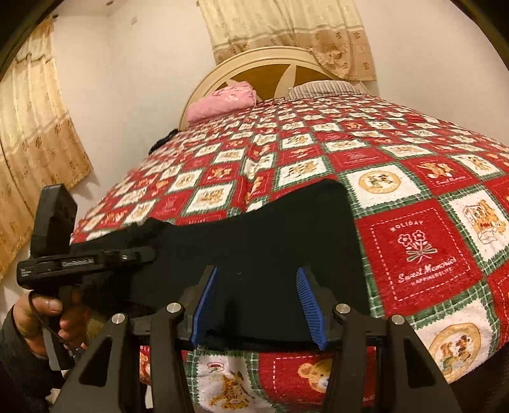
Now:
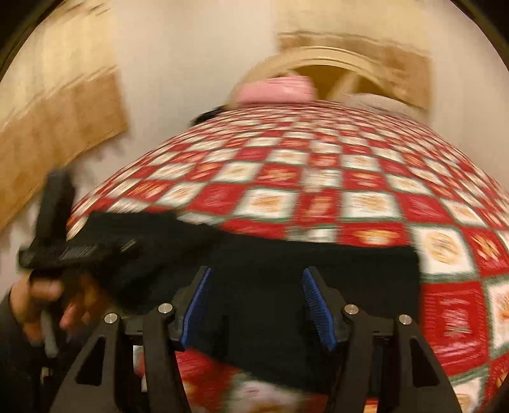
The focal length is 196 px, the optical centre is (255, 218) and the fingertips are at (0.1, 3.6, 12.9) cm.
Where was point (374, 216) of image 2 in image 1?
[304, 177]
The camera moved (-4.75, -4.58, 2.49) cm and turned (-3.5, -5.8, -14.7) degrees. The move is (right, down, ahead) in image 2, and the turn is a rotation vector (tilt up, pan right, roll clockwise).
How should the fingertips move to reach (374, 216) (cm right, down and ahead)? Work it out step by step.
Match in image 1: (304, 177)
Lens distortion: too large to triangulate
Estimated depth ≈ 22.7 cm
Right of the camera ≈ 15.8 cm
Down from the camera ≈ -0.3 cm
Offset = (right, down, depth) - fingertips = (15.8, -0.3, 22.7) - (0.1, 3.6, 12.9) = (15.7, -3.9, 9.8) cm
Between the fingers? no
